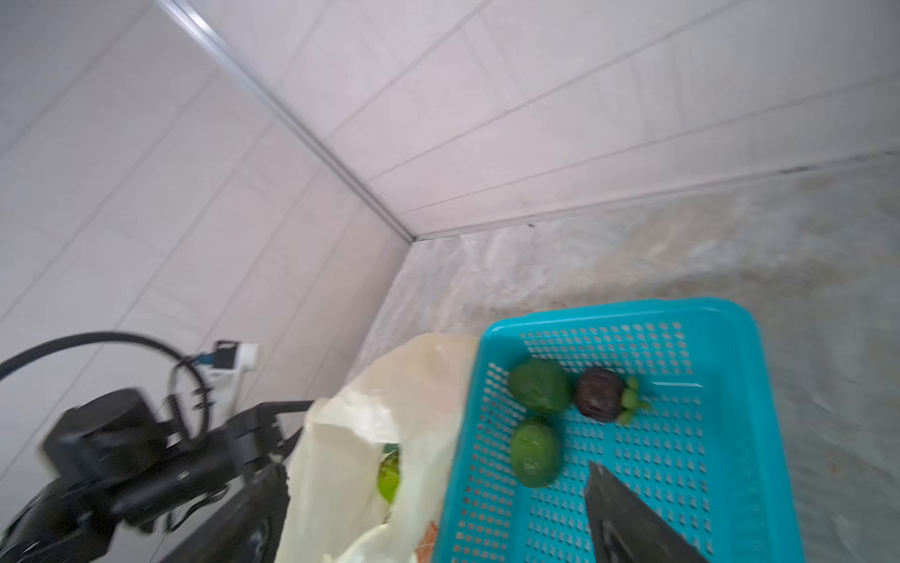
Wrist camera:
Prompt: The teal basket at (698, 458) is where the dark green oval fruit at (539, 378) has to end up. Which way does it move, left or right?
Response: right

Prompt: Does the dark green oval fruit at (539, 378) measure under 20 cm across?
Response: yes

